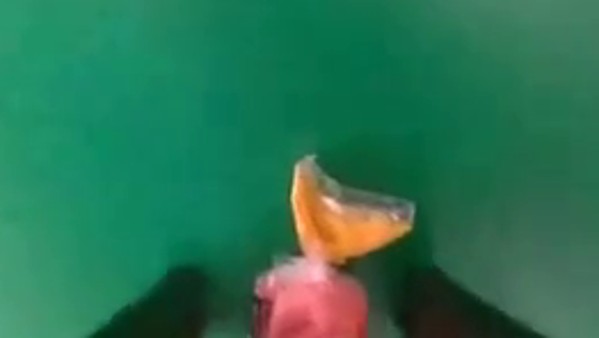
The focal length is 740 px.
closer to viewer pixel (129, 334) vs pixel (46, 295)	pixel (129, 334)
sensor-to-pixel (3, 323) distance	0.105 meters
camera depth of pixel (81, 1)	0.088 meters
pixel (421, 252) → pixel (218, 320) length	0.031 meters
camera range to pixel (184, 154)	0.097 meters
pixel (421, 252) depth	0.106 meters
